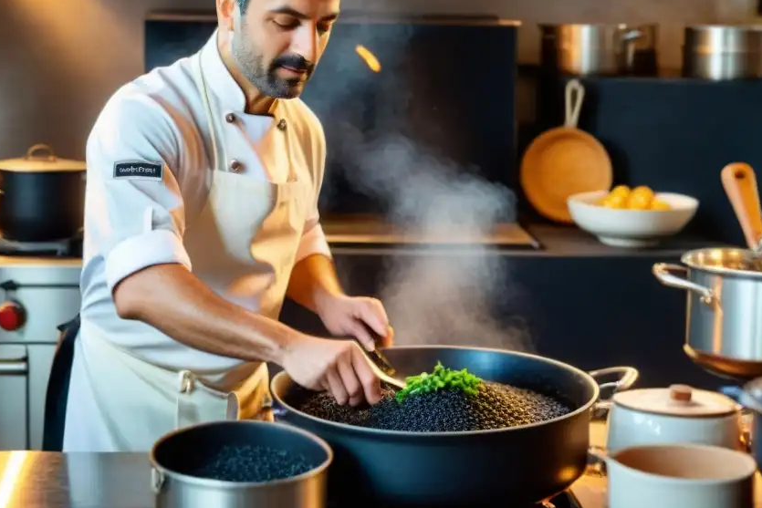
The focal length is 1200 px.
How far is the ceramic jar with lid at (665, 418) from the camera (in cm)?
152.2
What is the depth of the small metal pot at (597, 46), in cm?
375.4
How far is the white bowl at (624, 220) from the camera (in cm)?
344.1
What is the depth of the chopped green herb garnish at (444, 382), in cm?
158.7
